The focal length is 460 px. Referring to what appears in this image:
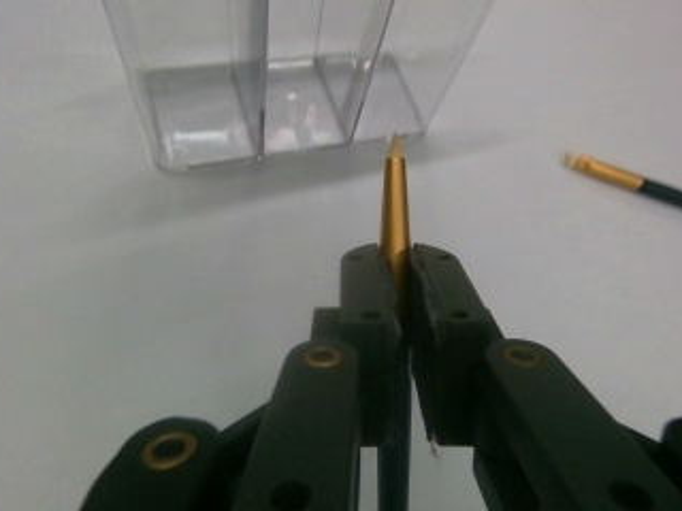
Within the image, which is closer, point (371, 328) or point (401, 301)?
point (371, 328)

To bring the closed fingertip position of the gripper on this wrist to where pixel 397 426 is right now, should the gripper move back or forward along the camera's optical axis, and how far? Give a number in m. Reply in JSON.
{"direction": "back", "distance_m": 0.023}

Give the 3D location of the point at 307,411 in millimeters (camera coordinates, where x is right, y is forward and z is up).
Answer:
(-4, 60, -20)

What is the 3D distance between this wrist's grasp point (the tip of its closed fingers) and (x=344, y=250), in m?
0.08

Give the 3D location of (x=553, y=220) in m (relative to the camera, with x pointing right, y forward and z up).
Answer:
(0.102, 0.218, 0.017)

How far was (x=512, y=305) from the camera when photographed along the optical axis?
0.641 ft

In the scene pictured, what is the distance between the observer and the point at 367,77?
17.6 centimetres

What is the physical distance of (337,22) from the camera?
0.487ft

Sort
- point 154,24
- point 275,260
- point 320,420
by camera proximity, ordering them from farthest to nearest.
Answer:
1. point 275,260
2. point 154,24
3. point 320,420

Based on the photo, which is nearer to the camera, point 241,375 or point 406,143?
point 241,375

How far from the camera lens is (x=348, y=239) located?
0.20 m

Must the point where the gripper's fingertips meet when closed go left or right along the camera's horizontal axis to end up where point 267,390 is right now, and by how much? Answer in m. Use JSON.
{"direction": "left", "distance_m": 0.038}

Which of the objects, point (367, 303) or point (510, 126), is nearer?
point (367, 303)

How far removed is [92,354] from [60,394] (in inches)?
0.60

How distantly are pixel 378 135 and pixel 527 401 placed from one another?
0.17 metres

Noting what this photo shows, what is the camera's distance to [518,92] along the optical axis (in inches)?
9.93

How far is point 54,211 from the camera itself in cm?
17.9

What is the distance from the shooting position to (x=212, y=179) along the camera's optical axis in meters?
0.20

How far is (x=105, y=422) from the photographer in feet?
0.50

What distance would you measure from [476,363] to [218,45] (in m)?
0.12

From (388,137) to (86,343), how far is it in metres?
0.15

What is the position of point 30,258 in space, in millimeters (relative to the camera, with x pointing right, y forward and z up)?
(-113, 170, -1)

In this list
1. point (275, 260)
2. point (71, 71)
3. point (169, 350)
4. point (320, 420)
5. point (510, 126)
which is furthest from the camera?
point (510, 126)

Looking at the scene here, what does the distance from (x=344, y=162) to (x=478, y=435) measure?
0.15 metres

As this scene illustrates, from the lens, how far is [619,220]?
22.6 cm

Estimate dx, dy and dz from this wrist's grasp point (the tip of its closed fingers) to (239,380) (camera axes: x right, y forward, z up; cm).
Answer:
(-4.8, 5.1, -3.7)

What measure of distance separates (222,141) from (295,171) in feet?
0.11
